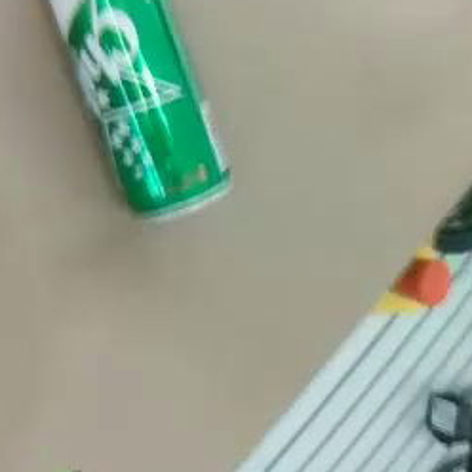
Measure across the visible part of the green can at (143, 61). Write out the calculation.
Physical size ≈ 4.7 cm
Edges: (81, 84), (182, 47)
Apparent size = √((182 − 81)² + (84 − 47)²) = 108 px
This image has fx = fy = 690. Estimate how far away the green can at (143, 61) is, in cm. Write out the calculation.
Depth = focal length × physical size / apparent size = 690 × 4.7 / 108 = 30.0 cm
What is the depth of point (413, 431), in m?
0.670
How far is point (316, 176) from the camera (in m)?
0.395
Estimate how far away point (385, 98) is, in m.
0.412
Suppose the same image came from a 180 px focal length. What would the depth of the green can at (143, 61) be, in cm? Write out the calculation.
Depth = focal length × physical size / apparent size = 180 × 4.7 / 108 = 7.8 cm
